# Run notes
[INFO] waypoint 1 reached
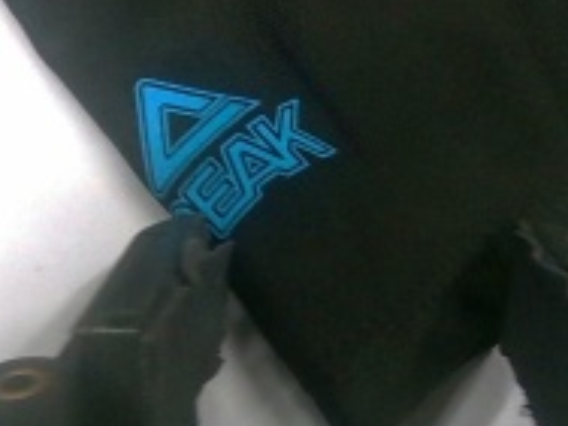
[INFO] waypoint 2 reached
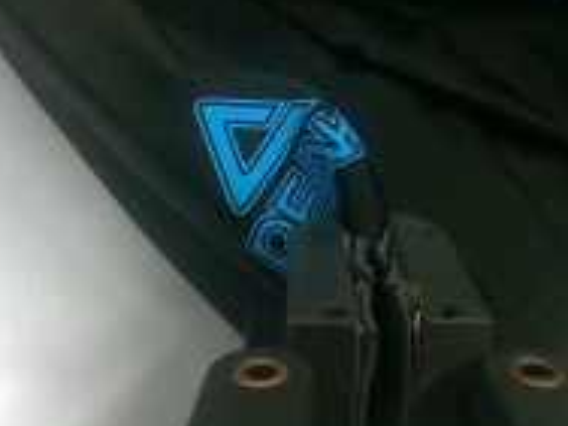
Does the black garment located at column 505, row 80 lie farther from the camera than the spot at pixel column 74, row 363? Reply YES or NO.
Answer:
YES.
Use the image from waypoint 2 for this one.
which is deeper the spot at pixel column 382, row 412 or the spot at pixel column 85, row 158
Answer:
The spot at pixel column 85, row 158.
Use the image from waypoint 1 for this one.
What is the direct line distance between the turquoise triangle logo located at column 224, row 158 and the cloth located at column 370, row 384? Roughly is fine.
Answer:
Approx. 4 centimeters.
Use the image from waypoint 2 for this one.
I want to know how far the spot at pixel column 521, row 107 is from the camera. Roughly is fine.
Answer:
Approx. 21 centimeters.
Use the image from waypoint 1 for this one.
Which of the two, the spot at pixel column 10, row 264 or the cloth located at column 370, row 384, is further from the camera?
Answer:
The spot at pixel column 10, row 264.
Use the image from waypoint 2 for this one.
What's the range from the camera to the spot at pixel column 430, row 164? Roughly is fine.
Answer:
Approx. 21 centimeters.
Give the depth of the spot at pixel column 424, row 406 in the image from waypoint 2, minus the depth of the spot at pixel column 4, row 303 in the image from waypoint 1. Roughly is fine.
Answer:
-3 centimeters.
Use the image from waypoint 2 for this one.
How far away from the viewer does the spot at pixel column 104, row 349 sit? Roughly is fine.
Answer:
Approx. 17 centimeters.
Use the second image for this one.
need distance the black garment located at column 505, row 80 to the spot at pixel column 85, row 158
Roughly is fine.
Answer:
Approx. 14 centimeters.
